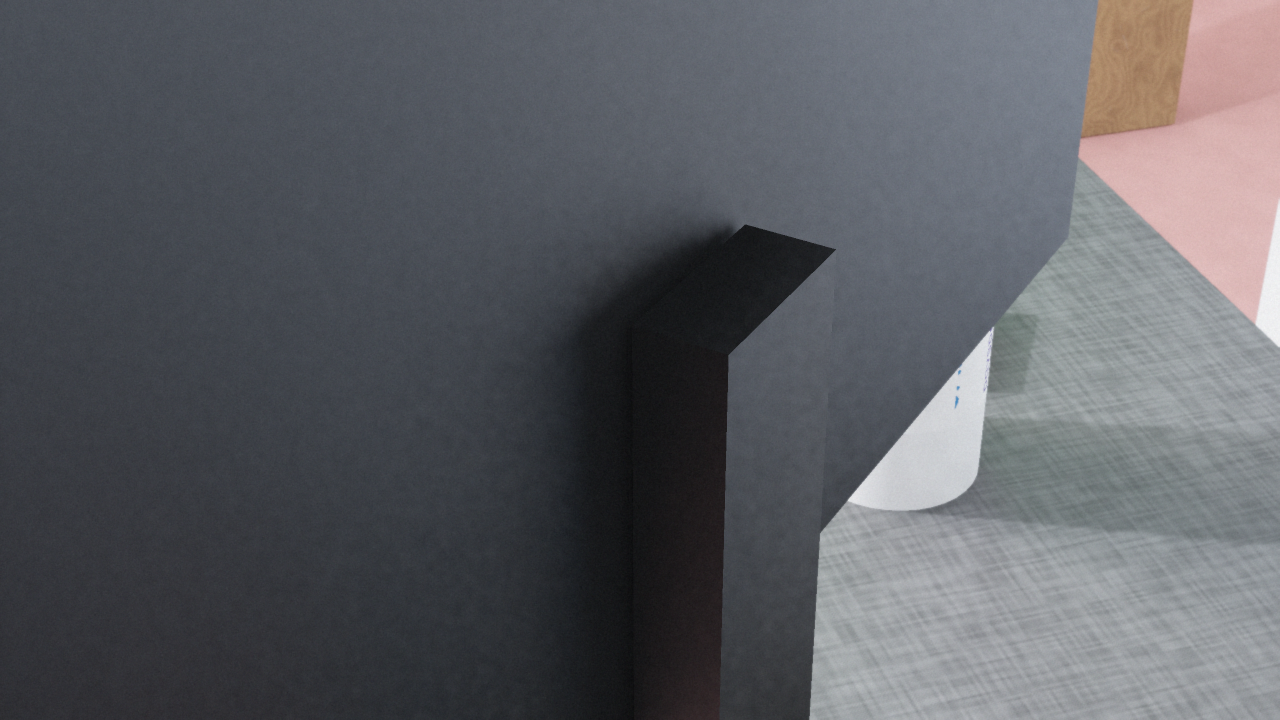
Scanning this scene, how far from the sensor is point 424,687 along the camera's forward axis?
0.43 m

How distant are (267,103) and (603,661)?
21.8 cm

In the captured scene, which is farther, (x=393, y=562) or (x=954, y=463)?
(x=954, y=463)

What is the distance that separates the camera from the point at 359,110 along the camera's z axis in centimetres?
35.2

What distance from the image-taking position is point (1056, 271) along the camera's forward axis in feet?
3.41

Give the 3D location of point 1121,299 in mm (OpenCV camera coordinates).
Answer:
(240, -30, 1017)

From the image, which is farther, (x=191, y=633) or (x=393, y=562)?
(x=393, y=562)

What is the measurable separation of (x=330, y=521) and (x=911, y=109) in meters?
0.27

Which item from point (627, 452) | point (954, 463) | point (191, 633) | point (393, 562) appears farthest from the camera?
point (954, 463)

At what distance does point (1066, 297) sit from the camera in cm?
101.9

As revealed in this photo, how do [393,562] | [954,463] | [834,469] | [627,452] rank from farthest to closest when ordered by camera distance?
1. [954,463]
2. [834,469]
3. [627,452]
4. [393,562]

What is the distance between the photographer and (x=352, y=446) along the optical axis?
380 mm

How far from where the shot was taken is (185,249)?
0.32 meters

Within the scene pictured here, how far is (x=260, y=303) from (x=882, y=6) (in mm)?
257

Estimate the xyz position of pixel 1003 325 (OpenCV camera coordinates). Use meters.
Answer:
(0.178, -0.017, 0.997)

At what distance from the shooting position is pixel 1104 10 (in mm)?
2497

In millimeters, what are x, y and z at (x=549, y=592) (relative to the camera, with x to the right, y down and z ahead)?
(-21, 53, 469)

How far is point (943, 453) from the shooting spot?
859mm

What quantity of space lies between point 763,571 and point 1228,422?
47.8 cm

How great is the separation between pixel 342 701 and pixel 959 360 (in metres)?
0.35

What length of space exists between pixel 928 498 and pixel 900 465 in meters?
0.02

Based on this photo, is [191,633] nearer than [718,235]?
Yes

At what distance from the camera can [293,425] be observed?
36.1 centimetres
